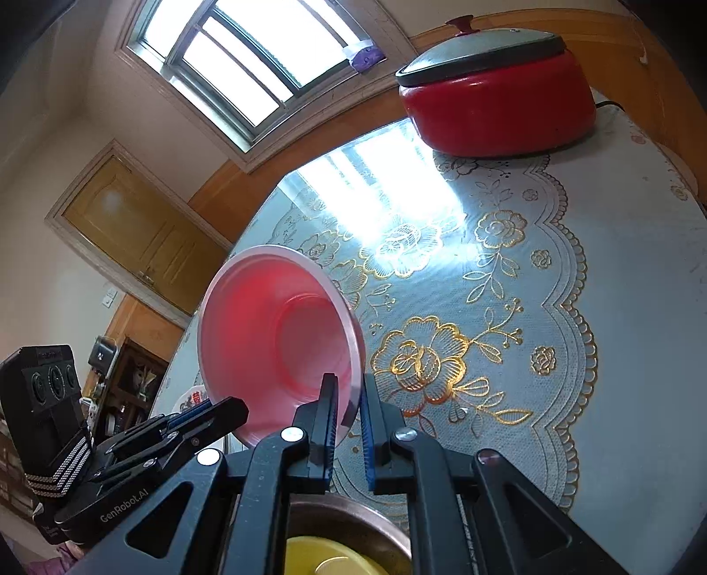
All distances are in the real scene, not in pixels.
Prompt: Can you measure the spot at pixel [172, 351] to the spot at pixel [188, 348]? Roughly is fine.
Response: The distance is about 2160 millimeters.

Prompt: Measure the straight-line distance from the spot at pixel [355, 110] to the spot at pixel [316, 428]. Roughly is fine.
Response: 1435 millimeters or so.

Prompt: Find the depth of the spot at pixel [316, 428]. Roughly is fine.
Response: It's 85 millimeters away.

